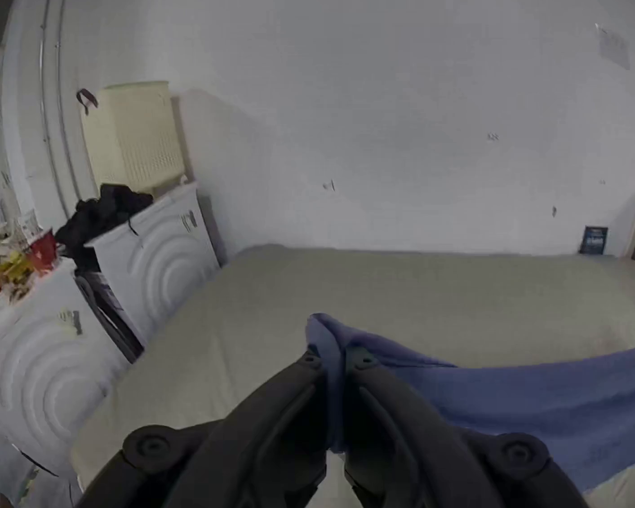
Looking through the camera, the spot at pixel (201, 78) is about 92 cm away.
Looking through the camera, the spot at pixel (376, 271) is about 92 cm away.
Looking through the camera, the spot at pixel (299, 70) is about 81 cm away.
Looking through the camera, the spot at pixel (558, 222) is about 76 cm away.
